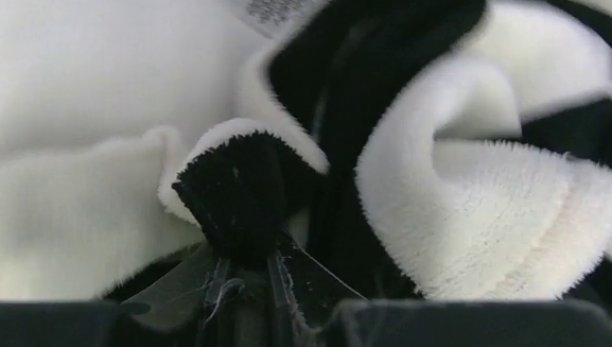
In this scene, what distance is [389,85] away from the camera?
19.7 cm

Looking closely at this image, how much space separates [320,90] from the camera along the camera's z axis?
20.6 cm

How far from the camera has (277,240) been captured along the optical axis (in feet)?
0.378

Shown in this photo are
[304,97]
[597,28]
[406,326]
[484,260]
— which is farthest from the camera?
[597,28]

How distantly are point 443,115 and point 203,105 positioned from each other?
0.152 meters

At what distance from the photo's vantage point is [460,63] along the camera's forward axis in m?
0.199

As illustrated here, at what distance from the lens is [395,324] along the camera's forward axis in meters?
0.034

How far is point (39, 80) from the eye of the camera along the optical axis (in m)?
0.281

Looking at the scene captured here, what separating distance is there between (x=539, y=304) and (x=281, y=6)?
0.849ft

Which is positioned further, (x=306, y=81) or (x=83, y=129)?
(x=83, y=129)

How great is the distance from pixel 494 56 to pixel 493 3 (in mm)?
25

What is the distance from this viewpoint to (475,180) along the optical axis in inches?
6.18

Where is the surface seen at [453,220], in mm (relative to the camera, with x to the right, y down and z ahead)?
(46, 15, 151)

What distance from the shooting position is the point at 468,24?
21.1 centimetres

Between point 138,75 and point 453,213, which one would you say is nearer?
point 453,213

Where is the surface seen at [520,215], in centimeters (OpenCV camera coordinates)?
(6.7, 1.3, 15.3)

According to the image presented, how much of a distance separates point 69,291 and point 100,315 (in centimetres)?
19.2

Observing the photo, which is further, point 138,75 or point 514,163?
point 138,75

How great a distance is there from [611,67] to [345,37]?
0.143 meters

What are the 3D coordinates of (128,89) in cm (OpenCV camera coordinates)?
(-11.3, -5.3, 28.0)

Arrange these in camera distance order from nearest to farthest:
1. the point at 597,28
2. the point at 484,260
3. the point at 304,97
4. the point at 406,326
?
the point at 406,326 < the point at 484,260 < the point at 304,97 < the point at 597,28

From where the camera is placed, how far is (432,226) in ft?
0.498

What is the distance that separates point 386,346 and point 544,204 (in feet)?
0.461
